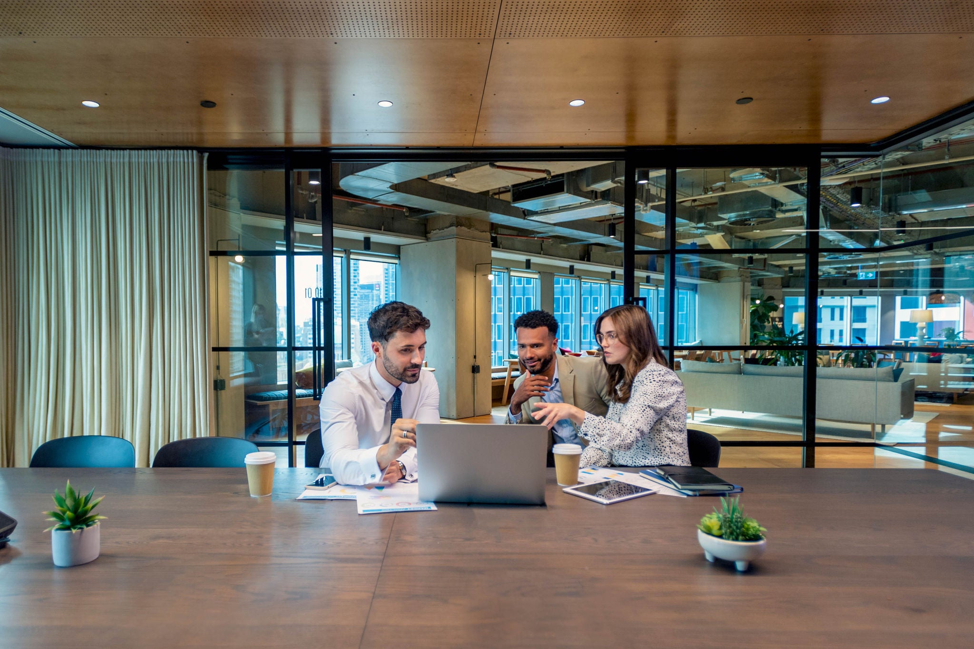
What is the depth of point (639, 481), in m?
1.96
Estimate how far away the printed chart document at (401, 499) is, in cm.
169.5
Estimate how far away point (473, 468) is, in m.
1.60
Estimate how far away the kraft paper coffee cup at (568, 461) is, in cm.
183.9
